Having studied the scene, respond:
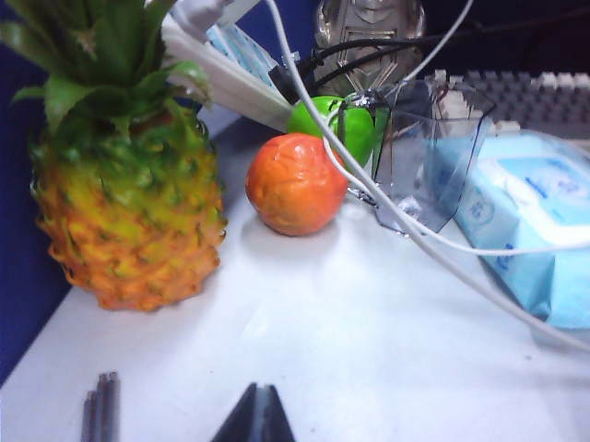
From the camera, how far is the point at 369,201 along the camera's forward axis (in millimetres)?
364

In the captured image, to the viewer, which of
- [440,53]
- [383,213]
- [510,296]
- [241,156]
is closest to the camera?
[510,296]

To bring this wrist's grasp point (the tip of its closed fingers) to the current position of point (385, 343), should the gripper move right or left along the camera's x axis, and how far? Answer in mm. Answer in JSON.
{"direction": "right", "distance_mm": 59}

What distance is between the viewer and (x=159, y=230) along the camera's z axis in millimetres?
226

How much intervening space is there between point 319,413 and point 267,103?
0.837 ft

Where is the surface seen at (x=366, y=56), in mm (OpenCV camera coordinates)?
(67, -175, 444)

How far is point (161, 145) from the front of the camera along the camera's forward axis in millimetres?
214

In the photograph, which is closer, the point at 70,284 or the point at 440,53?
the point at 70,284

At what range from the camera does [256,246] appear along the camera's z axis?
321 millimetres

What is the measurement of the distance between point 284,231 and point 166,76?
150mm

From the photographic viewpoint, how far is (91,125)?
0.197m

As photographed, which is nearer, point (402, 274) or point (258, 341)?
point (258, 341)

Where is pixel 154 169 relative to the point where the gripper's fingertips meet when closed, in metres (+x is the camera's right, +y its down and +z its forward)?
(-0.066, -0.064, 0.118)

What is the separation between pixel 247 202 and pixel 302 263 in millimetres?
91

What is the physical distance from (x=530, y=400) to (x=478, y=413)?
31mm

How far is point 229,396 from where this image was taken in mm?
225

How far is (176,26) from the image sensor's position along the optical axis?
0.783 ft

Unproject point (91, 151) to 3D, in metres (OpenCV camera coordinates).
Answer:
(-0.100, -0.033, 0.198)

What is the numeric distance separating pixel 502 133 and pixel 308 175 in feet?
0.691

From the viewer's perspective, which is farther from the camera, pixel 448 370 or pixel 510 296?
pixel 510 296

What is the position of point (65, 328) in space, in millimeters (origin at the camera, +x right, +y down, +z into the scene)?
(-146, 65, 259)

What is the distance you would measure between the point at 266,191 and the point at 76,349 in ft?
0.502

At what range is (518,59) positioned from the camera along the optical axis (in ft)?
1.717

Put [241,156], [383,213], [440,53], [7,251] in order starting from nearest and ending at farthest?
[7,251], [383,213], [241,156], [440,53]

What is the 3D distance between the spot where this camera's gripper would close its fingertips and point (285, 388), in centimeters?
14.5

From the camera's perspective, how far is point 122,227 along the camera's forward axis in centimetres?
21.6

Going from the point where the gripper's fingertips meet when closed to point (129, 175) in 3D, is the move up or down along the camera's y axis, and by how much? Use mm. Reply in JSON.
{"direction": "up", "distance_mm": 61}
